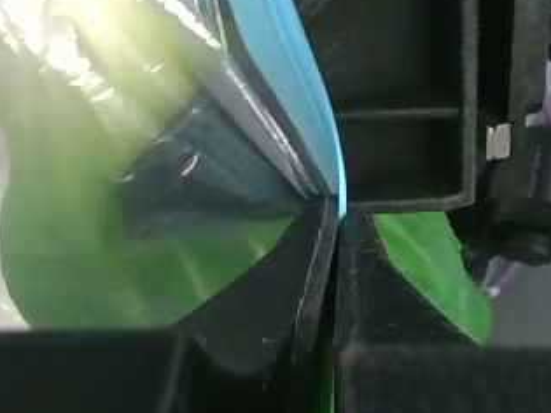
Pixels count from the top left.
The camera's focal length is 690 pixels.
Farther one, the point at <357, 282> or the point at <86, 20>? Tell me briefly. Looks like the point at <86, 20>.
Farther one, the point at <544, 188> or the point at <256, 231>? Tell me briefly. Looks like the point at <544, 188>.
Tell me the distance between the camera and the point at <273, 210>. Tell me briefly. The camera is 15.2 cm from the point at <273, 210>.
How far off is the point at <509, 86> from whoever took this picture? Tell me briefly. Around 15.5 cm.
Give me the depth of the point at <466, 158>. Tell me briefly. 15.4 cm.
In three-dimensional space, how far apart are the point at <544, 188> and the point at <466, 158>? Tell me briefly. They're about 29.0 cm apart.
